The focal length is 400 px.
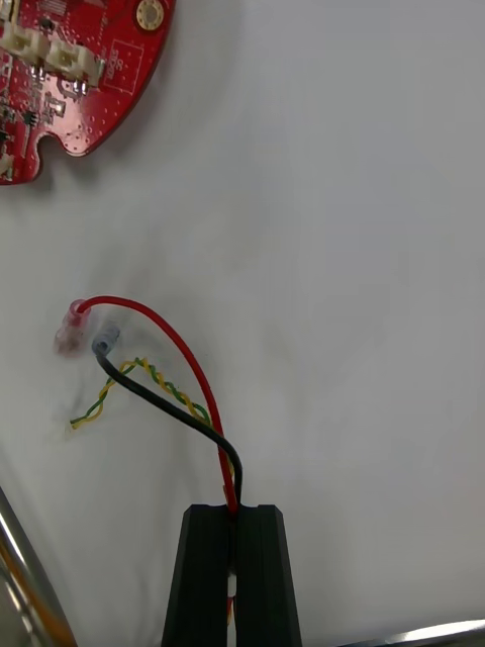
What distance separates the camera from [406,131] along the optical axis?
0.104 meters

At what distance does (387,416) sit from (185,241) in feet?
0.279

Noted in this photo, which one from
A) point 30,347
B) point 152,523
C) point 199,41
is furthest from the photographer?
point 152,523

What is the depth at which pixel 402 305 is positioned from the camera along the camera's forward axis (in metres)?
0.119

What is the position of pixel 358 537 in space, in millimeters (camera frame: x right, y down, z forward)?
(46, 79, 146)

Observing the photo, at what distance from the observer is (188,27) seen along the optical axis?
9.6cm

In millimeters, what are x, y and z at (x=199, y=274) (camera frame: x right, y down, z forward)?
(-10, -14, 114)

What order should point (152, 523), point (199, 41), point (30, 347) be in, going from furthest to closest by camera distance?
point (152, 523) → point (30, 347) → point (199, 41)

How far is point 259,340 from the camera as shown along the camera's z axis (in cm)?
12.1

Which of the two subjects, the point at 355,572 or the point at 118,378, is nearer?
the point at 118,378

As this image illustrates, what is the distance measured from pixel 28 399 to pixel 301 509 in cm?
10.0

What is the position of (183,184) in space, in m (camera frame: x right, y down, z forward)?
(-0.014, -0.037, 0.107)

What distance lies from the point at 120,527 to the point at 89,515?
0.012 m

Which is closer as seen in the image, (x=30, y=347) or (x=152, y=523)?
(x=30, y=347)

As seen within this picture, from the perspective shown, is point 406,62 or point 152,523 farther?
point 152,523

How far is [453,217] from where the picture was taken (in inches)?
4.37

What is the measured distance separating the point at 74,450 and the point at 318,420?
81 millimetres

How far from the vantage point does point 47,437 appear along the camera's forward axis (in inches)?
5.13

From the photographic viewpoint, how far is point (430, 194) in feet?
0.358

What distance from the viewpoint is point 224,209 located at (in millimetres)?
109

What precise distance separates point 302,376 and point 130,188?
7.4 centimetres

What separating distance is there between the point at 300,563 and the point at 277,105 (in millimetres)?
155

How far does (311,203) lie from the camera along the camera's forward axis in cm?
10.9
